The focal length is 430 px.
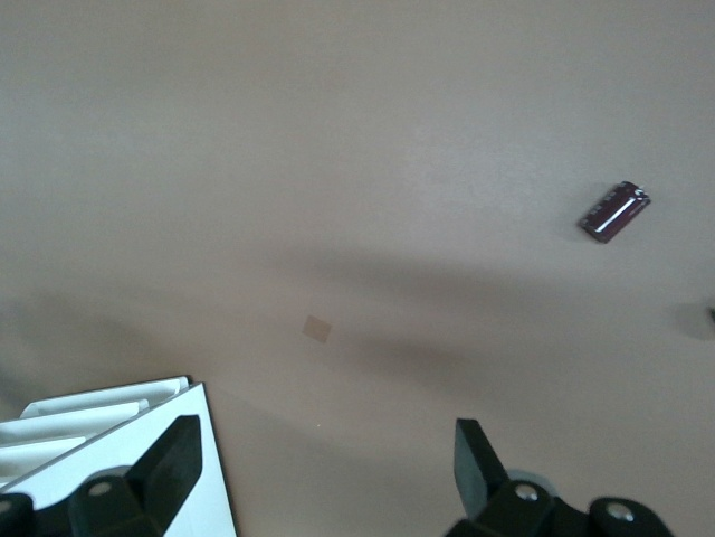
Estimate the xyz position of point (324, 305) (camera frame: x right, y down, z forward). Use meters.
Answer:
(-0.040, 0.040, 0.485)

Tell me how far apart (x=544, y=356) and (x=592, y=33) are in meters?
0.304

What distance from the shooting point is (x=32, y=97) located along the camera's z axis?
1.826ft

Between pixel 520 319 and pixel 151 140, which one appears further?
pixel 151 140

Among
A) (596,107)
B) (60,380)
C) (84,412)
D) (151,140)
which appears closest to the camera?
(596,107)

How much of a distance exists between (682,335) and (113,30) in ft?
2.293

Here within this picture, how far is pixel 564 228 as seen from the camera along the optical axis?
1.350 feet

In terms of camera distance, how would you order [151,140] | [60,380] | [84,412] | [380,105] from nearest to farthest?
[380,105]
[84,412]
[151,140]
[60,380]

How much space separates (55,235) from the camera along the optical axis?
22.58 inches

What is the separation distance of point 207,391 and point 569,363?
0.418m

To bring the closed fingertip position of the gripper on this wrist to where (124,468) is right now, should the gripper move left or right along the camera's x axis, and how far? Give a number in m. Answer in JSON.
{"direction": "left", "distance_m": 0.208}

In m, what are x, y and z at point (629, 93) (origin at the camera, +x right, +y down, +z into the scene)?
(0.242, -0.159, 0.385)

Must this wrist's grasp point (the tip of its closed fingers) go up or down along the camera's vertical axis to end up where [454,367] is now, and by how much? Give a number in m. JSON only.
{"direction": "down", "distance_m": 0.042}

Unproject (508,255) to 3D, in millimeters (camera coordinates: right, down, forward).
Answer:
(147, -14, 427)

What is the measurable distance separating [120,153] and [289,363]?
33.3cm

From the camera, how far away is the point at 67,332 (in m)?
0.587

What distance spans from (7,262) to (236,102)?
41.5cm

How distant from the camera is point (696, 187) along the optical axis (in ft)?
1.247

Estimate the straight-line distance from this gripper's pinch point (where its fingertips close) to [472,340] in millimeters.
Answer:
310

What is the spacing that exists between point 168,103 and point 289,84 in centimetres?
15.6

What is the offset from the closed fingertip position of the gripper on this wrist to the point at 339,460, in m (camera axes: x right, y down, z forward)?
(-0.014, 0.162, 0.338)

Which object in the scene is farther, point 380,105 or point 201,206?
point 201,206

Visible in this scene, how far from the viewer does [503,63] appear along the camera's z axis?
409 mm

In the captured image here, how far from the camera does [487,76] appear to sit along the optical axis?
0.414 meters

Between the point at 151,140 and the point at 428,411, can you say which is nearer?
the point at 428,411

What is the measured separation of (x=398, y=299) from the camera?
0.462 m

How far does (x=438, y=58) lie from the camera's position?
423 millimetres
